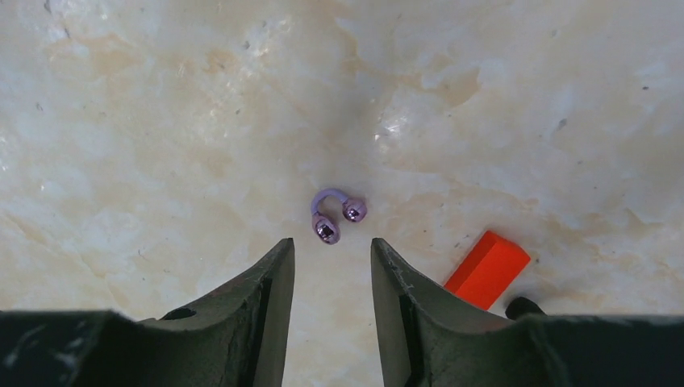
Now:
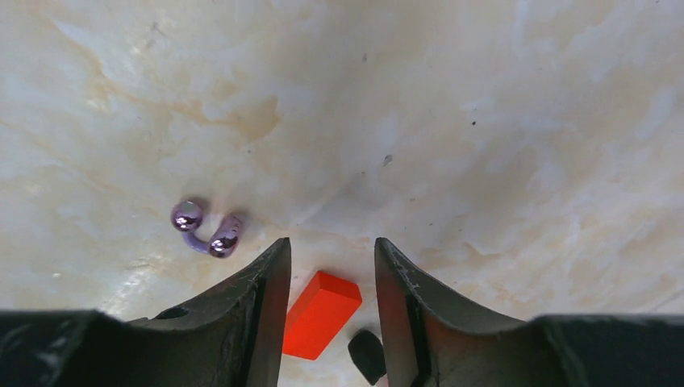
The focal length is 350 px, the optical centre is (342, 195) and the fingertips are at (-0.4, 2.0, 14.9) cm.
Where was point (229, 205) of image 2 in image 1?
[422, 165]
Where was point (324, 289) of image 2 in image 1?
[492, 248]
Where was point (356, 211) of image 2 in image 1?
[529, 173]
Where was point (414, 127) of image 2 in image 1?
[589, 93]
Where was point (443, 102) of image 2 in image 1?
[617, 69]
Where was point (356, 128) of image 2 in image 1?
[539, 94]
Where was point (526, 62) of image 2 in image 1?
out of view
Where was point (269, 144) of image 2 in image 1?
[466, 109]
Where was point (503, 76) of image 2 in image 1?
[677, 42]
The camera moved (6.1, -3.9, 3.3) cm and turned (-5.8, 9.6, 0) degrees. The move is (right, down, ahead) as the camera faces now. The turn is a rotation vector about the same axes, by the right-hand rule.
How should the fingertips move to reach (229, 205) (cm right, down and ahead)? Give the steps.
Match in image 1: (422, 165)
Lens distortion: small
Corrected for the turn = (422, 165) rotated by (5.8, -9.6, 0) degrees = (363, 130)
Disparity in x = 363 - 229 = 134 px
Pixels from centre = 363 - 342 = 21 px
Depth = (focal length * move right - pixels from centre * move ahead) / disparity = (350 * 6.1 - 21 * 3.3) / 134 = (2135 - 69.3) / 134 = 2065.7 / 134 = 15.4 cm
Right of the camera = (x - centre x) * depth / focal length = (229 - 342) * 15.4 / 350 = -5.0 cm
Down from the camera = (y - centre y) * depth / focal length = (205 - 195) * 15.4 / 350 = 0.4 cm
Offset = (right, down, depth) - fingertips = (-5.0, 0.4, 15.4) - (-0.4, 2.0, 14.9) = (-4.6, -1.6, 0.5) cm
Would the fingertips close on that exact spot? no
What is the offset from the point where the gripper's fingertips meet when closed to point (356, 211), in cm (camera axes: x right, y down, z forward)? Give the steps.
Match in image 1: (529, 173)
Lens distortion: small
Corrected for the turn = (529, 173) rotated by (5.8, -9.6, 0) degrees = (461, 140)
Disparity in x = 461 - 356 = 105 px
Pixels from centre = 461 - 342 = 119 px
Depth = (focal length * move right - pixels from centre * move ahead) / disparity = (350 * 6.1 - 119 * 3.3) / 105 = (2135 - 392.7) / 105 = 1742.3 / 105 = 16.6 cm
Right of the camera = (x - centre x) * depth / focal length = (356 - 342) * 16.6 / 350 = 0.7 cm
Down from the camera = (y - centre y) * depth / focal length = (211 - 195) * 16.6 / 350 = 0.8 cm
Offset = (right, down, depth) - fingertips = (0.7, 0.8, 16.6) - (-0.4, 2.0, 14.9) = (1.1, -1.2, 1.7) cm
Would the fingertips close on that exact spot? no
